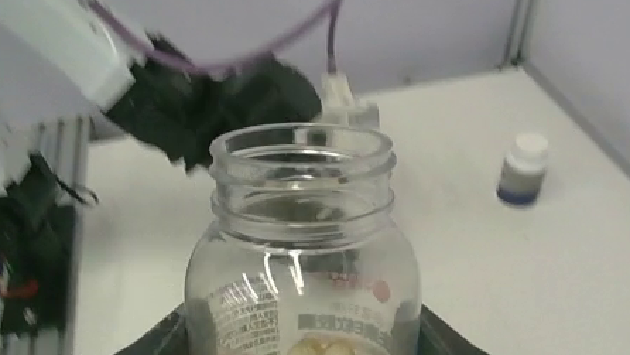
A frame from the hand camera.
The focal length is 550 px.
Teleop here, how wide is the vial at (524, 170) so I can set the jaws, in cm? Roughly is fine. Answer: 5 cm
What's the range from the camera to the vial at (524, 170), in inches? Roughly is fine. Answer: 25 in
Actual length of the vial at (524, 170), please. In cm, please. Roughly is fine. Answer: 9 cm
